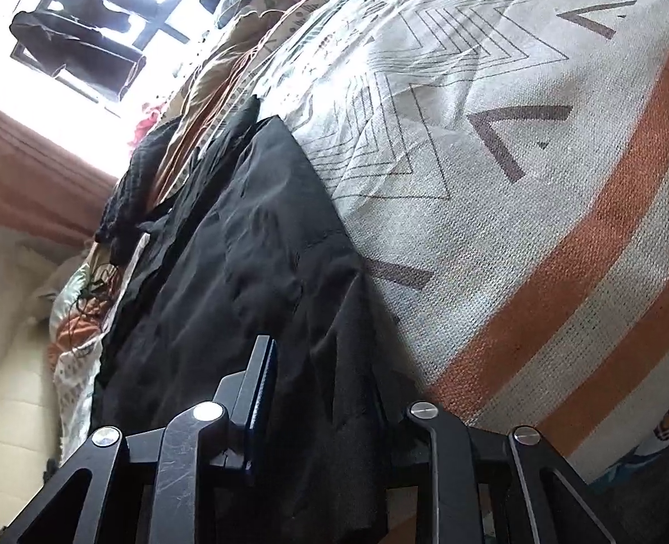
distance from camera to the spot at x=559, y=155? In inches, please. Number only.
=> 3.4
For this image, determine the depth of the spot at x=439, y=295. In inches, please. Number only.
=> 3.9
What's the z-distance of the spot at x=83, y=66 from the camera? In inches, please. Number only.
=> 51.7
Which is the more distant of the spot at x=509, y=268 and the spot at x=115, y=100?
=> spot at x=115, y=100
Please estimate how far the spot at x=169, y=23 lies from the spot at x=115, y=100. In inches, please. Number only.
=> 30.9
